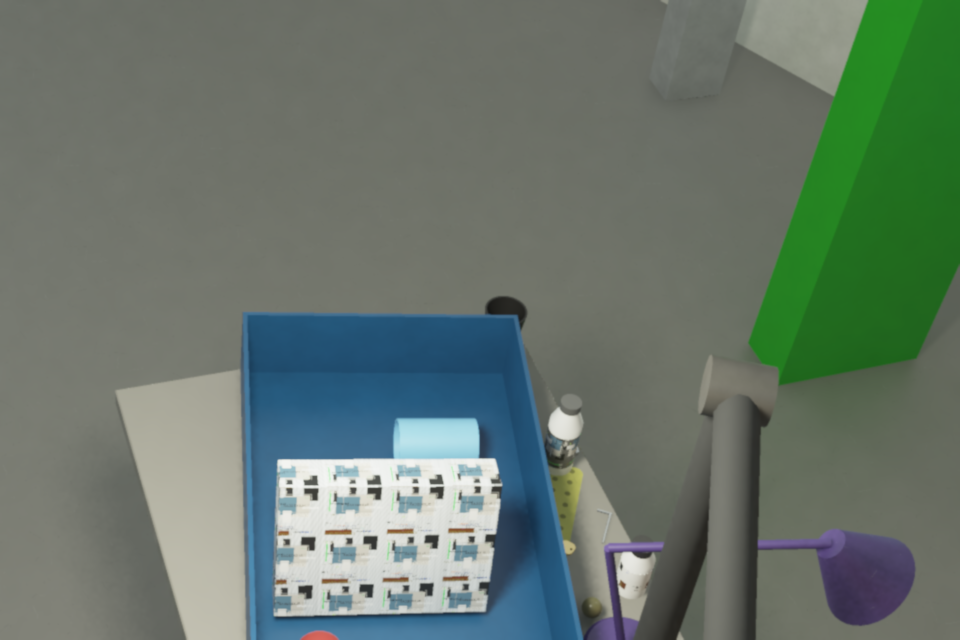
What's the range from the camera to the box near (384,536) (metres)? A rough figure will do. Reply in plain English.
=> Around 2.0 m.
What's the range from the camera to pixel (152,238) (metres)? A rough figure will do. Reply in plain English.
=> Around 3.6 m.
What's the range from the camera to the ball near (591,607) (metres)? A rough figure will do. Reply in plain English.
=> Around 2.1 m.
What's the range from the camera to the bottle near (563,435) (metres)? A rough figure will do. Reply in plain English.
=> Around 2.2 m.
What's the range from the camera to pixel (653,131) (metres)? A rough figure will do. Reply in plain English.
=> Around 4.2 m.
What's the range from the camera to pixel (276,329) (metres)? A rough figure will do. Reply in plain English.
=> Around 2.3 m.
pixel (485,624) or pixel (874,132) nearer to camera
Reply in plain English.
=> Pixel (485,624) sits closer.
